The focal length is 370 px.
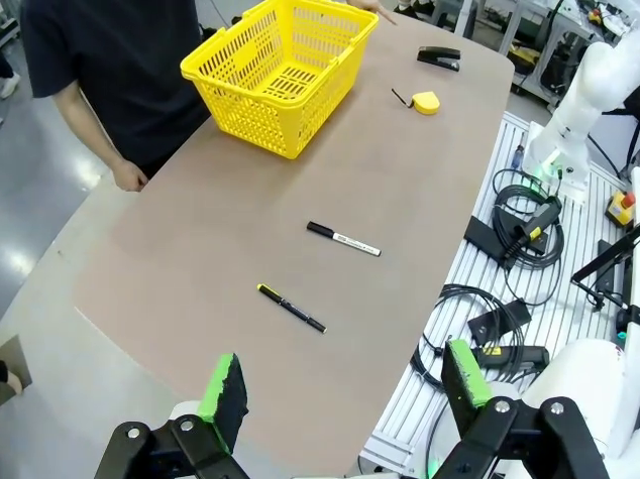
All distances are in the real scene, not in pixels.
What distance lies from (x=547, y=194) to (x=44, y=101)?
10.557ft

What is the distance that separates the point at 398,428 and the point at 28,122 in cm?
303.4

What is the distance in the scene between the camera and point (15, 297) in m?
1.455

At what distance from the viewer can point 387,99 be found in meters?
0.806

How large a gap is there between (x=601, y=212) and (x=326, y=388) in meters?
0.935

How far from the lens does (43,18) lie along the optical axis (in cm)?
47.8

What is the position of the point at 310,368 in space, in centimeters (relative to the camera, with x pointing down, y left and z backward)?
(19.9, 1.5, -54.2)

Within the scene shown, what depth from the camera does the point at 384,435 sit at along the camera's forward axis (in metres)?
0.622

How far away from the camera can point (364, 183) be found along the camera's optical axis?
2.286 ft

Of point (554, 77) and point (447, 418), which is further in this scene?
point (554, 77)

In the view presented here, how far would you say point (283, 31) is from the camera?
772 mm

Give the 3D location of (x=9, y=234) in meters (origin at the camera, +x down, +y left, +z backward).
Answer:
(-0.038, 1.851, -1.622)

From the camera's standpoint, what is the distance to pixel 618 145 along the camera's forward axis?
5.459 feet

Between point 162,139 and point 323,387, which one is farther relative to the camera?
point 162,139

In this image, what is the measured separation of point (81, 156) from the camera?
1868mm

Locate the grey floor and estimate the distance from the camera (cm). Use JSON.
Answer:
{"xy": [18, 268], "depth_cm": 152.9}

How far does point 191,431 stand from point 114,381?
1.577 meters

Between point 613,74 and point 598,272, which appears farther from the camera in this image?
point 598,272
